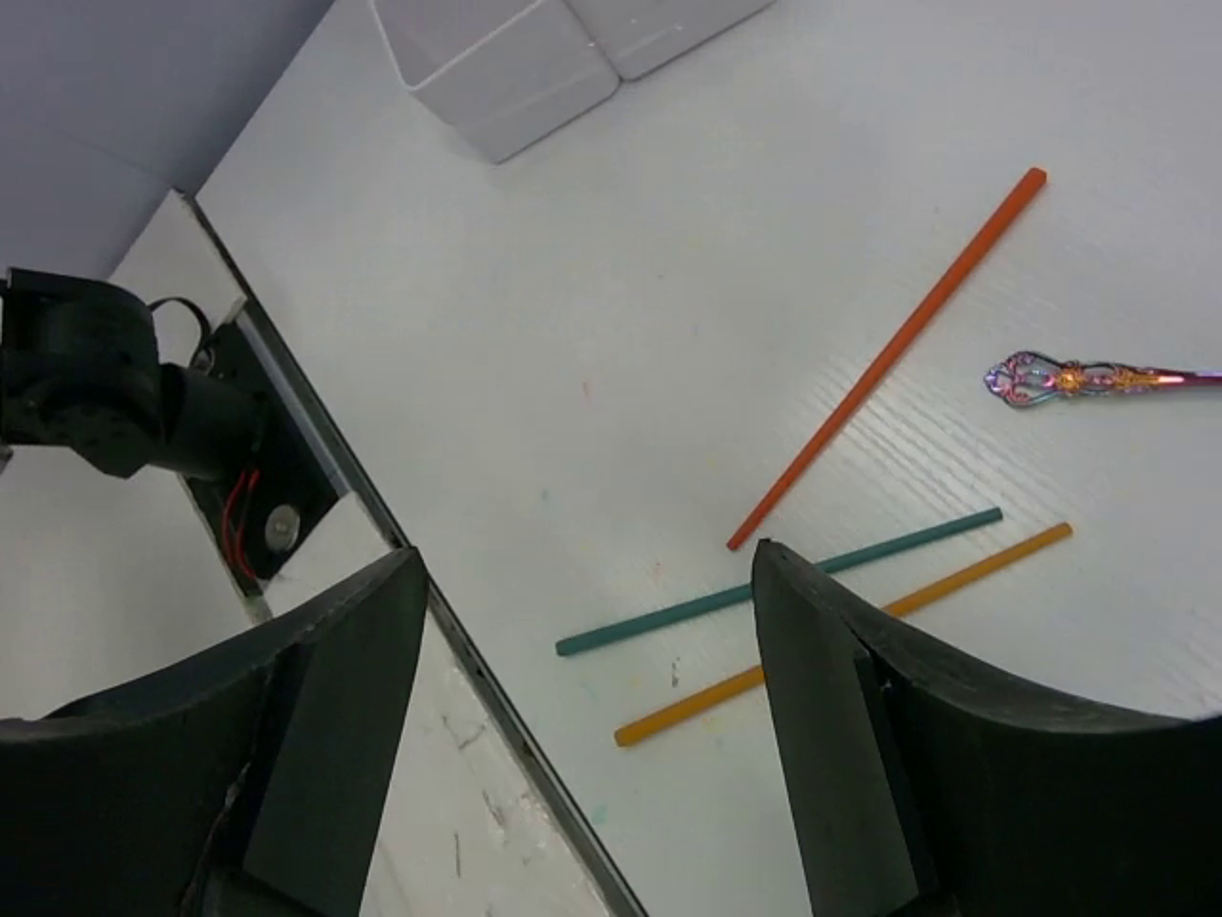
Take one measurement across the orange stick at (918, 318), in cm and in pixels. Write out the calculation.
True size ≈ 18.8 cm
Opposite edges: (729, 548), (1042, 170)
Size in pixels = √((1042 - 729)² + (548 - 170)²) = 491 px
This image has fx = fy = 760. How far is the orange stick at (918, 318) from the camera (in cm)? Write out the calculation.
Distance from the camera = focal length × true size / size in pixels = 760 × 18.8 / 491 = 29.1 cm
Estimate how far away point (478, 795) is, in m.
0.338
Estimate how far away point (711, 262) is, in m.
0.351
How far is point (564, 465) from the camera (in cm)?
36.4
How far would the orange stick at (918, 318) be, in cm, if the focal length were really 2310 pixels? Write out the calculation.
Distance from the camera = focal length × true size / size in pixels = 2310 × 18.8 / 491 = 88.4 cm
